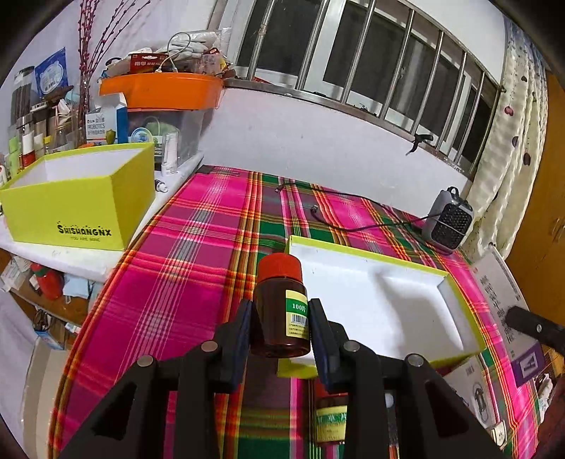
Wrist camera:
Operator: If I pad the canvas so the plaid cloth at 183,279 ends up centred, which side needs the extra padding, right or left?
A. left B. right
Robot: A
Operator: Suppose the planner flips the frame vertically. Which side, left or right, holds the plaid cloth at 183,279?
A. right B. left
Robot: B
